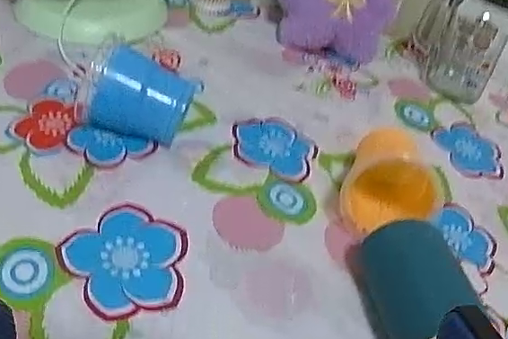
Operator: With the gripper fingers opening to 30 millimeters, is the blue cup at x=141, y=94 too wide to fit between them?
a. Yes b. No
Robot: a
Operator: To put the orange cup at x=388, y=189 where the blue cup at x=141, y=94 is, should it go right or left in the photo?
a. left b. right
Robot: a
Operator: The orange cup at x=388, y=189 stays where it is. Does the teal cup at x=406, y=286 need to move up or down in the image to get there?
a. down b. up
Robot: b
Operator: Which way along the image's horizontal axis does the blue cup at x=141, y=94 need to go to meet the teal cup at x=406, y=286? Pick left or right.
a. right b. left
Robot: a
